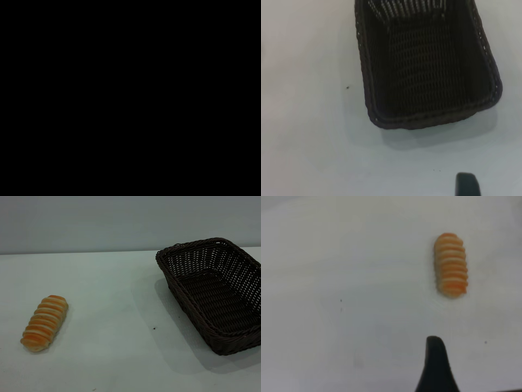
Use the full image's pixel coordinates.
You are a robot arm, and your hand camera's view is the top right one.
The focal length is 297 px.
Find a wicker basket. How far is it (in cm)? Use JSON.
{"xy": [428, 68], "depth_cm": 55.6}
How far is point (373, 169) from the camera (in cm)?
48.8
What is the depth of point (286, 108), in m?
0.552
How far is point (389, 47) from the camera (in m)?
0.582
